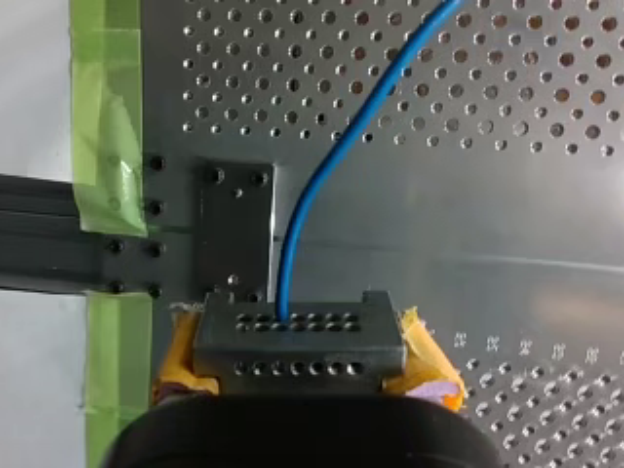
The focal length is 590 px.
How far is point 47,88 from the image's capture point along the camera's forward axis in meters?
0.399

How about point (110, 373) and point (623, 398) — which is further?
point (110, 373)

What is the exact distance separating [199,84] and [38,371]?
0.249m

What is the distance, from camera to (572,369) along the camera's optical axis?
14.91 inches

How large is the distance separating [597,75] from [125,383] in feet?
1.219

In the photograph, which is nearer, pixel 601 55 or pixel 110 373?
pixel 601 55

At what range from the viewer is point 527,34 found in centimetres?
35.1

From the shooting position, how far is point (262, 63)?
1.233ft

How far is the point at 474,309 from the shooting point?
0.382m

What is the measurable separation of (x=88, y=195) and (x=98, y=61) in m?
0.091

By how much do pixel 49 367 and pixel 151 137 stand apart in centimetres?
19.4

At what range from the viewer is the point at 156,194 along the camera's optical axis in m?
0.401

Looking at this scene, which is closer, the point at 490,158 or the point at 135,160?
the point at 490,158

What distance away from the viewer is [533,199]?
0.366 m

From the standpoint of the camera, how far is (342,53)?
368mm

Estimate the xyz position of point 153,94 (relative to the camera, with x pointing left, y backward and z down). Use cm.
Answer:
(10.6, -39.0, -9.3)

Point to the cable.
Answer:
(330, 166)

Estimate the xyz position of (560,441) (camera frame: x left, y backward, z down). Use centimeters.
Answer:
(-16.1, -38.7, 13.5)
